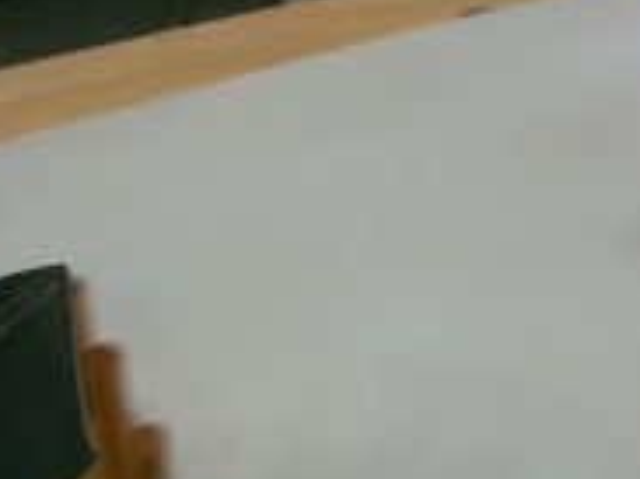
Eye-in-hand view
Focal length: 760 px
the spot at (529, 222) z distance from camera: 0.372 meters.
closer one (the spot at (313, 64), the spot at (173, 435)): The spot at (173, 435).
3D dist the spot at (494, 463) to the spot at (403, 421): 0.036 meters.
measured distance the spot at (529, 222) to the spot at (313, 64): 0.171 meters.
